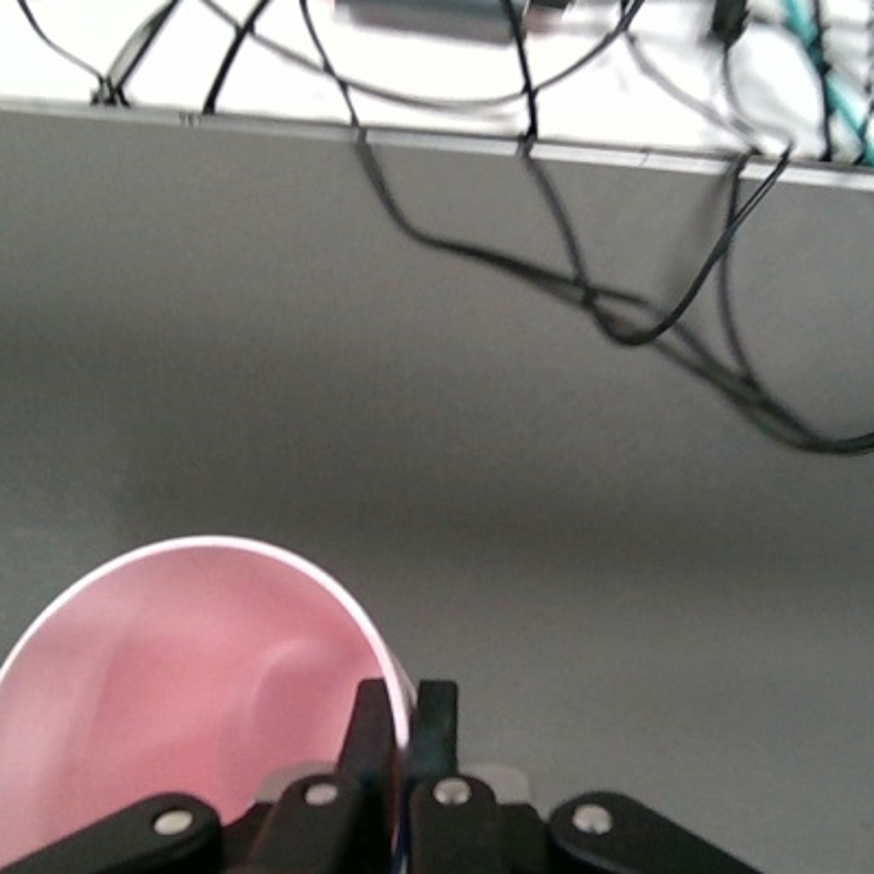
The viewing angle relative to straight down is 9 degrees.
